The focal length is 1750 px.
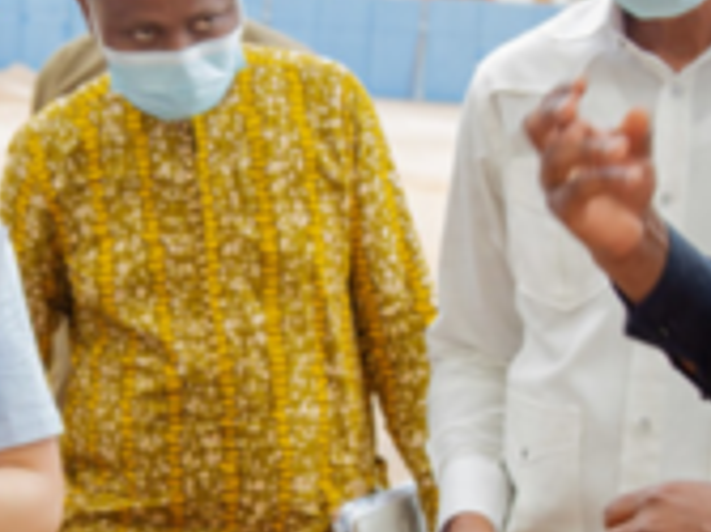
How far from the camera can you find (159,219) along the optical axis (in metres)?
3.21

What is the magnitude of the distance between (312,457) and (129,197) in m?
0.58

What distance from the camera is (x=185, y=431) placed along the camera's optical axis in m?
3.13

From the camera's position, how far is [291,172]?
326 cm

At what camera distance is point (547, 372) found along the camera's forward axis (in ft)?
10.1

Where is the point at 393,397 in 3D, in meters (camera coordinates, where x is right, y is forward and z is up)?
(0.07, 3.37, -0.25)

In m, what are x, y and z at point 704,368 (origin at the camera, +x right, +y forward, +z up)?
(0.47, 2.49, -0.14)

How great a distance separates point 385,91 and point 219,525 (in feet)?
112

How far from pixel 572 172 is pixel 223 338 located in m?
1.08

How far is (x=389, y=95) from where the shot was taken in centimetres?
3688

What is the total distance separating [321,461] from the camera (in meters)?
3.18

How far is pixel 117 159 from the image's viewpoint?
3.25m

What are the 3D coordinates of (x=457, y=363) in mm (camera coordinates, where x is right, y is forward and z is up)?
(175, 3171, -172)

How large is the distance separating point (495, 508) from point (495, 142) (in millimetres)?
636

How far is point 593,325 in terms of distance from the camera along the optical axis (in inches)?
120

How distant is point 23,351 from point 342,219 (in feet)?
2.93

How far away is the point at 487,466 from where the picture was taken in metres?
3.06

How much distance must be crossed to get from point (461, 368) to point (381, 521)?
31cm
